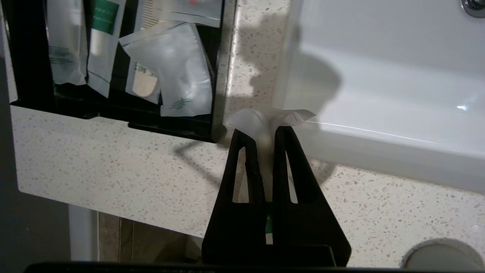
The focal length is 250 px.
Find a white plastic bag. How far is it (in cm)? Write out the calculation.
Pixel: (164, 46)
Edges: (154, 26), (185, 116)
Span in pixels = sqrt((185 - 154)^2 + (116 - 26)^2) = 95 px
Actual span ≈ 8.8 cm
Depth = focal length * actual span / span in pixels = 250 * 8.8 / 95 = 23.2 cm
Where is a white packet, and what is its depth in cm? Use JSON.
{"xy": [66, 23], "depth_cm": 23.6}
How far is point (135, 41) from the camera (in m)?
0.237
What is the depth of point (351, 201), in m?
0.262
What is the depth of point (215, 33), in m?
0.224
